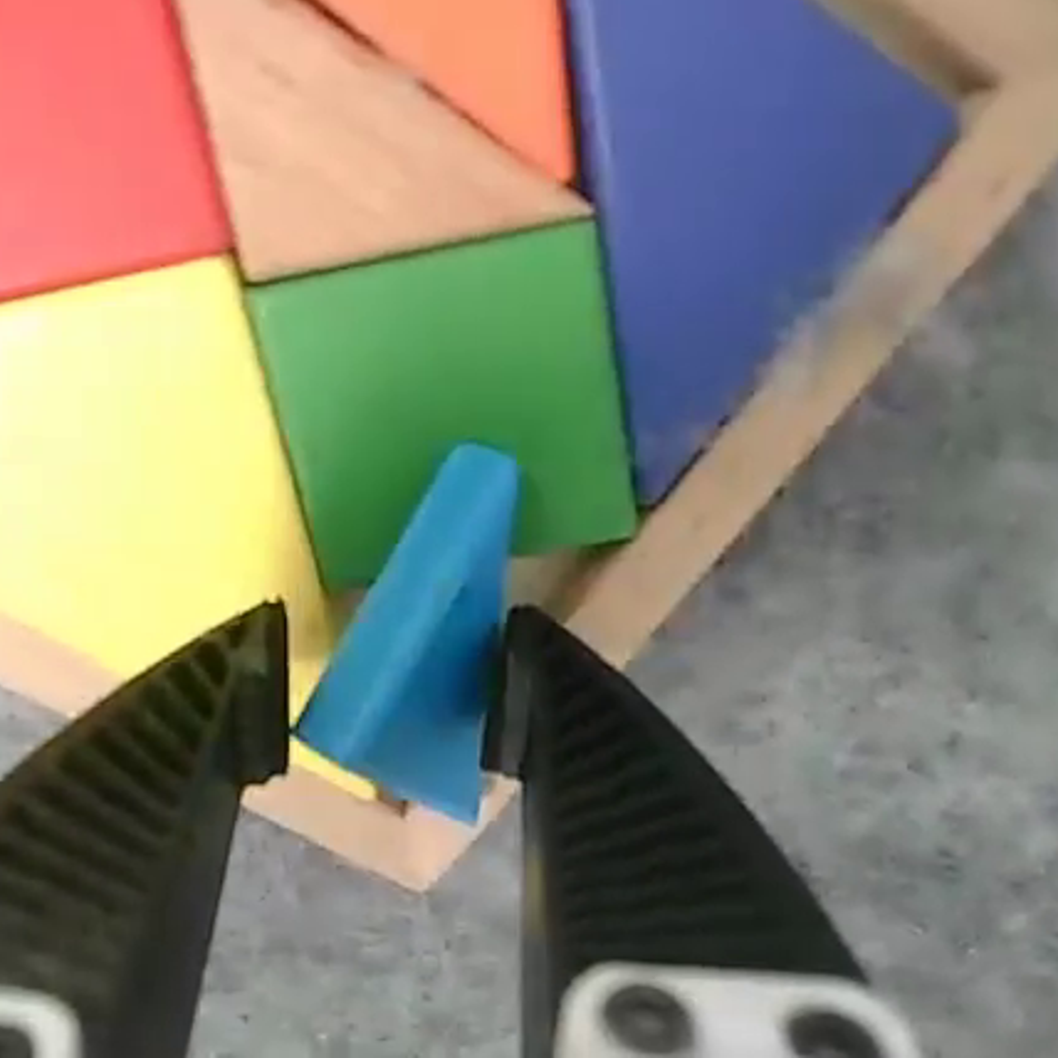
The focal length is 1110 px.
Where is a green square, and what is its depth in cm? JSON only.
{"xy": [436, 354], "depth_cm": 11.6}
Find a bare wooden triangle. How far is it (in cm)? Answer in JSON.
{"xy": [312, 156], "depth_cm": 11.3}
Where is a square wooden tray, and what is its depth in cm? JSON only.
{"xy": [950, 194], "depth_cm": 11.0}
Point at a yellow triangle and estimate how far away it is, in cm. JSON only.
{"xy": [38, 451], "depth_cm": 12.3}
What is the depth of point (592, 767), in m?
0.10
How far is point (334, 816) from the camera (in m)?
0.14
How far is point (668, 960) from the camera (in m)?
0.08
